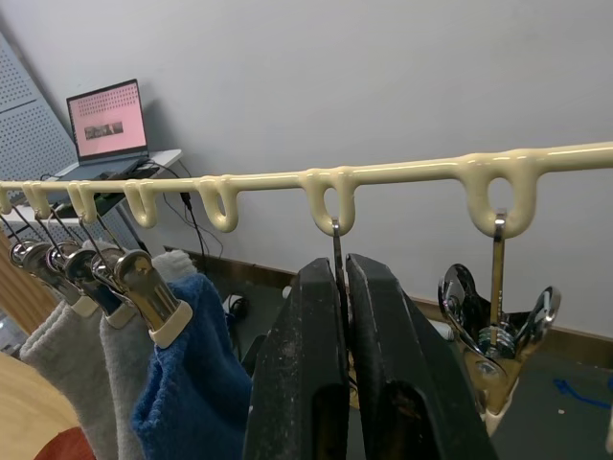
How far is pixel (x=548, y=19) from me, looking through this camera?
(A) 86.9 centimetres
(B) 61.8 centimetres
B
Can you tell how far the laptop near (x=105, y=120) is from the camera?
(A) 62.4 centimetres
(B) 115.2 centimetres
B
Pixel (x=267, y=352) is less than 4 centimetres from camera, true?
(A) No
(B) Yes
A
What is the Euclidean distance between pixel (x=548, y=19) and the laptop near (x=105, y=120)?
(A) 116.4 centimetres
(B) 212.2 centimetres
A
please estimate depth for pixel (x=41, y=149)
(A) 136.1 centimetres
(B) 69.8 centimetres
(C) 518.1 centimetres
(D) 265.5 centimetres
A
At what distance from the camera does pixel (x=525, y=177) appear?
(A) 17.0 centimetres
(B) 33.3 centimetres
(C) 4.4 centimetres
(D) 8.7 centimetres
D
